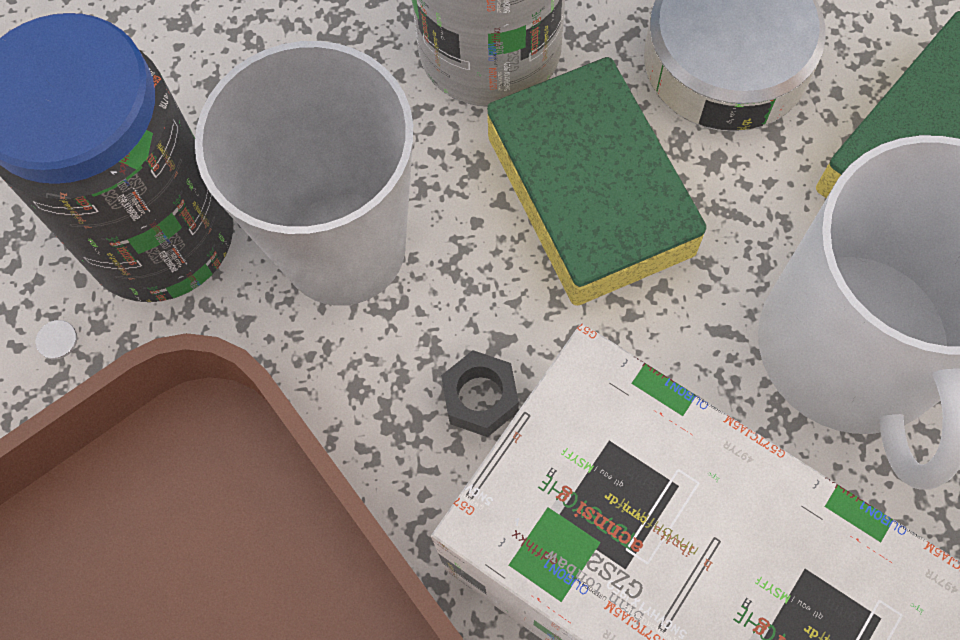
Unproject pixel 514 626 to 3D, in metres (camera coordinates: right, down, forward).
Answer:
(0.015, 0.132, 0.476)

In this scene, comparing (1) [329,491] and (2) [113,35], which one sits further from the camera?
(1) [329,491]

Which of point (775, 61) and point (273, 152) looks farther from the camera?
point (775, 61)

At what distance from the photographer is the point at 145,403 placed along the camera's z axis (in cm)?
51.1

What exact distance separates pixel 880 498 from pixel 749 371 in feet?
0.261

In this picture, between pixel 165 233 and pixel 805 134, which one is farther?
pixel 805 134

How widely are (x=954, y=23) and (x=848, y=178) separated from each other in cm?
17.4

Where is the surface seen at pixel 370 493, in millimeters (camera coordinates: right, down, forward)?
(-49, 78, 498)

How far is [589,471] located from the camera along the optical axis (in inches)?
15.77

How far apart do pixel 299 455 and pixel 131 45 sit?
191mm

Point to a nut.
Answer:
[474,370]

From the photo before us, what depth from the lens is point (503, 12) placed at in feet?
1.598

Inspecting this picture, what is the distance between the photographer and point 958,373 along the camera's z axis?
409 millimetres

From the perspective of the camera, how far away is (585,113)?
0.526 metres

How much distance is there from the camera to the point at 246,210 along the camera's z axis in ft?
1.569

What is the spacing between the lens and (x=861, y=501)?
1.294ft

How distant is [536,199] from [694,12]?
126mm

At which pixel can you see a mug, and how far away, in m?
[897, 284], 0.521 m

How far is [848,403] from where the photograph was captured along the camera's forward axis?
46.8 cm
